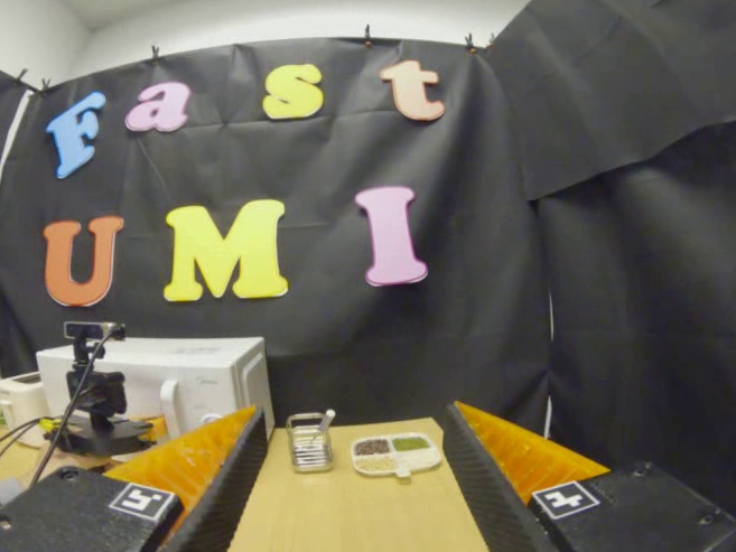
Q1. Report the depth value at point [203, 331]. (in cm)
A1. 88.7 cm

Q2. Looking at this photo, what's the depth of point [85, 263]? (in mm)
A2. 816 mm

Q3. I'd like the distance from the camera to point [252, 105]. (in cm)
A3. 96.0 cm

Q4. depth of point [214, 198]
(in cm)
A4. 92.6 cm

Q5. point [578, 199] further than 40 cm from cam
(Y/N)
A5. Y

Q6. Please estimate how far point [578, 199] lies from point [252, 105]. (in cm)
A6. 100.5 cm

